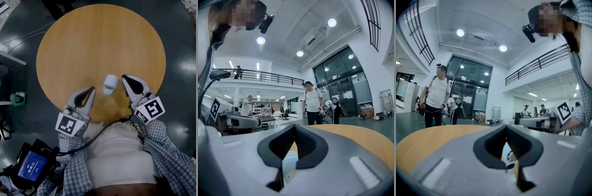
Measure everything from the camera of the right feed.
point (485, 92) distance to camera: 3610 millimetres
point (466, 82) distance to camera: 3283 millimetres
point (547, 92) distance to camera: 2683 millimetres
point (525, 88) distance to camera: 2903 millimetres
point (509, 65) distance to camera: 3945 millimetres
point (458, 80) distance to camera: 3084 millimetres
